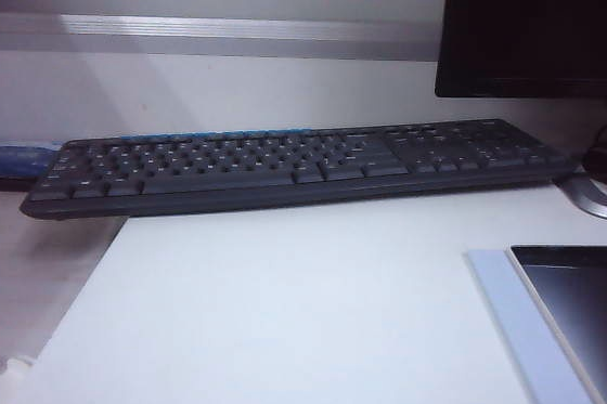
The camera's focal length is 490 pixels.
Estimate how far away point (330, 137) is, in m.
0.467
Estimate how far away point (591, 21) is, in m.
0.356
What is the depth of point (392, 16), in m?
0.534
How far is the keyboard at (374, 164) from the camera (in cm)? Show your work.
Physical size ≈ 43.0 cm
Opposite edges: (37, 181), (563, 155)
Size in pixels = sqrt((563 - 37)^2 + (181 - 155)^2) = 527 px
Depth = focal length * physical size / size in pixels = 490 * 43.0 / 527 = 40.0 cm
